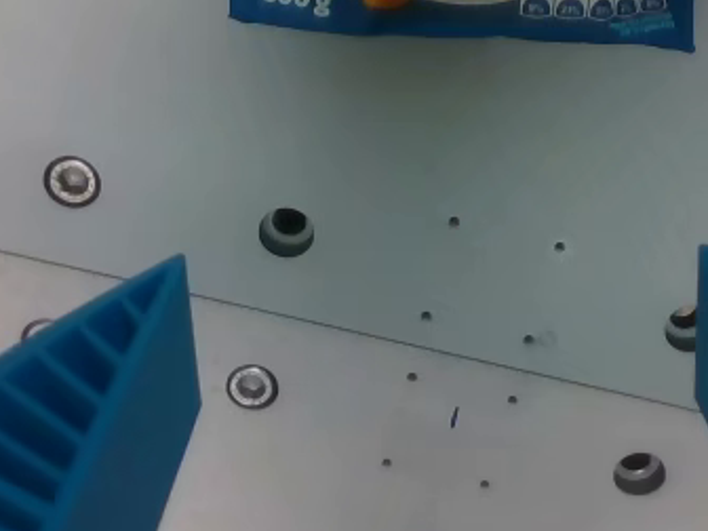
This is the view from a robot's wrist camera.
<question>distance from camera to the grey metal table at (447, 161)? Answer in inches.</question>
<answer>about 13.2 in</answer>
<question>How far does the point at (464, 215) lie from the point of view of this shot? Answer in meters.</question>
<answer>about 0.344 m</answer>
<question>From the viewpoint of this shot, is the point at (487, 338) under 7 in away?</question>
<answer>nope</answer>
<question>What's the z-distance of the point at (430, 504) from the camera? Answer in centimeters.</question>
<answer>about 39.0 cm</answer>
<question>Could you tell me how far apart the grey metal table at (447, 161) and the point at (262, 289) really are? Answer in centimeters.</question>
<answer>about 6.4 cm</answer>
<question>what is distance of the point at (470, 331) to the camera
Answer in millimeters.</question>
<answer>about 361 mm</answer>
